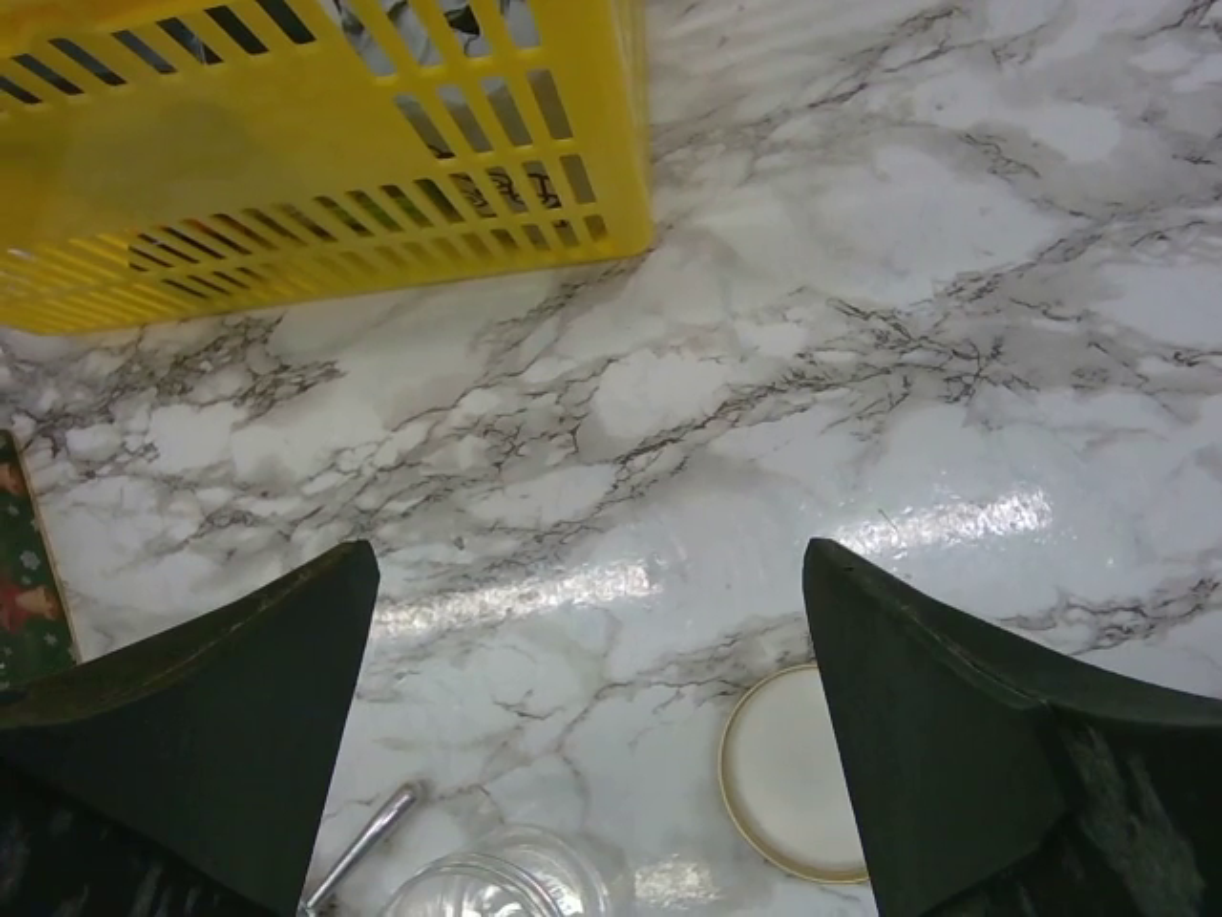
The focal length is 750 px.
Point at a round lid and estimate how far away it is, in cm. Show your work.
Location: (783, 778)
Endpoints: (759, 684), (805, 877)
Size in pixels = √((805 − 759)² + (877 − 684)²) = 198 px
Real size ≈ 7.8 cm
Depth = focal length × real size ÷ size in pixels = 750 × 7.8 ÷ 198 = 29.5 cm
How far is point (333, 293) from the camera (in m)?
0.407
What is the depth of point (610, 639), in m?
0.345
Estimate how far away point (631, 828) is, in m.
0.326
